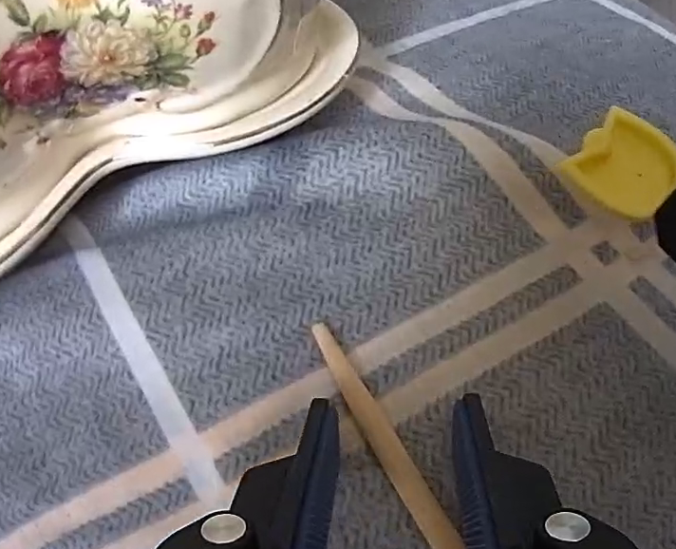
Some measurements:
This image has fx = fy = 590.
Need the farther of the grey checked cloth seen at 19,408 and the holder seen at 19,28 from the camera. The grey checked cloth.
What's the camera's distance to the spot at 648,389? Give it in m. 0.125 metres.
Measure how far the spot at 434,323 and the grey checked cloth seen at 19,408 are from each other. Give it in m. 0.113 metres.
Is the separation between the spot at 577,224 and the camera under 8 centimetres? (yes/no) No.
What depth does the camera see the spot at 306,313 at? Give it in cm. 14.9 centimetres.
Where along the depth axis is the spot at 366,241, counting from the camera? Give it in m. 0.159 metres.
